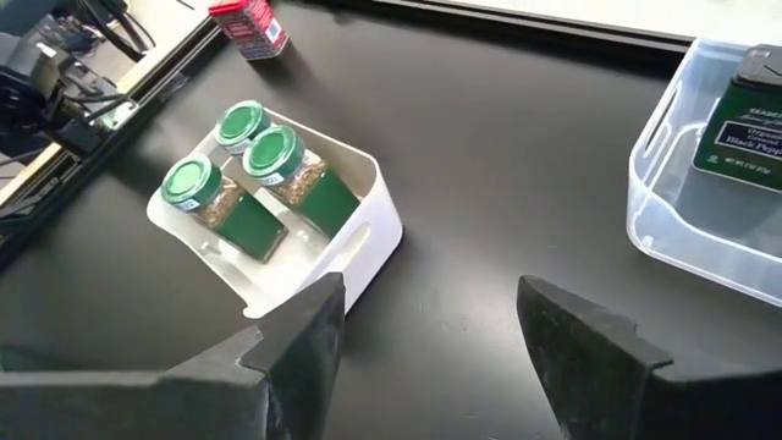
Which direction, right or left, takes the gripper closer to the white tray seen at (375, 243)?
left
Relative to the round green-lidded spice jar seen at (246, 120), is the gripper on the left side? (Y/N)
N
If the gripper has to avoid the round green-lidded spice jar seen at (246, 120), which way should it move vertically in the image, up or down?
down
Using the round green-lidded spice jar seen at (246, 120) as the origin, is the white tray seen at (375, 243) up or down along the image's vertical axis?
down
